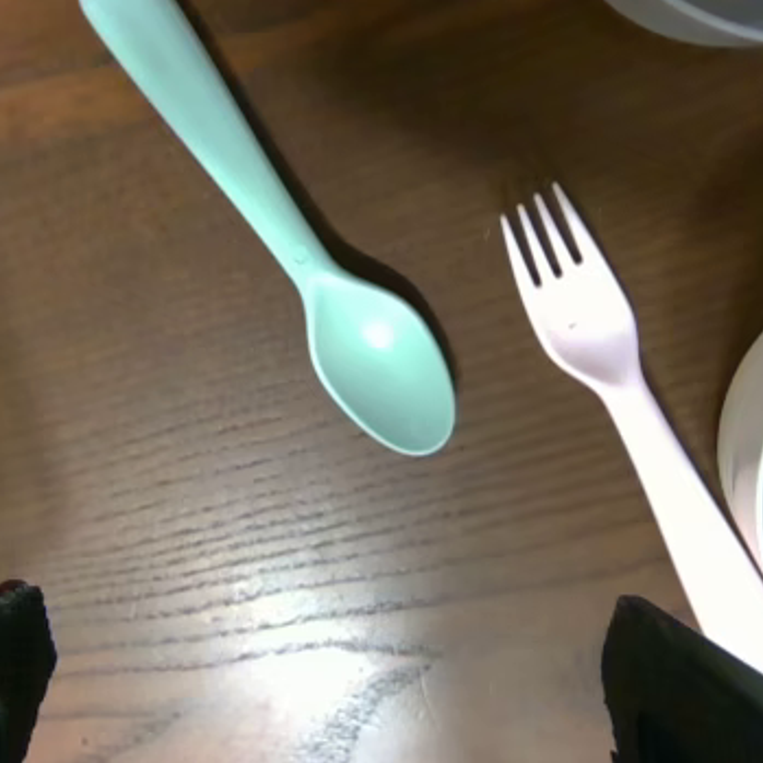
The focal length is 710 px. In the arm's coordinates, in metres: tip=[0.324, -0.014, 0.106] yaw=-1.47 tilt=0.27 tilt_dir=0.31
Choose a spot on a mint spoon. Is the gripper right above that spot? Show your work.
Mint spoon: at (379, 359)
Going straight down, the gripper lands at: (341, 440)
Offset right in the picture ≈ 0.011 m
Offset up in the picture ≈ 0.026 m
Picture right, in the arm's axes = (cos(yaw), sin(yaw)) = (cos(-1.47), sin(-1.47)) = (0.101, -0.995)
Picture up, in the arm's axes = (-sin(yaw), cos(yaw)) = (0.995, 0.101)
Move = offset right * picture right + offset up * picture up = 0.011 * (0.101, -0.995) + 0.026 * (0.995, 0.101) = (0.027, -0.008) m
Target = tip + move = (0.324, -0.014) + (0.027, -0.008) = (0.351, -0.022) m
Length of the move = sqrt(0.027^2 + (-0.008)^2) = 0.028 m
Lined up (within 0.02 m)? 0.028 >= 0.02, so no
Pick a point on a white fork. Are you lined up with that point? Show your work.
White fork: at (573, 296)
Going straight down, the gripper lands at: (341, 440)
Offset right in the picture ≈ 0.064 m
Offset up in the picture ≈ 0.044 m
Picture right, in the arm's axes = (cos(yaw), sin(yaw)) = (cos(-1.47), sin(-1.47)) = (0.101, -0.995)
Picture up, in the arm's axes = (-sin(yaw), cos(yaw)) = (0.995, 0.101)
Move = offset right * picture right + offset up * picture up = 0.064 * (0.101, -0.995) + 0.044 * (0.995, 0.101) = (0.050, -0.059) m
Target = tip + move = (0.324, -0.014) + (0.050, -0.059) = (0.374, -0.073) m
Length of the move = sqrt(0.050^2 + (-0.059)^2) = 0.077 m
Lined up (within 0.02 m)? 0.077 >= 0.02, so no
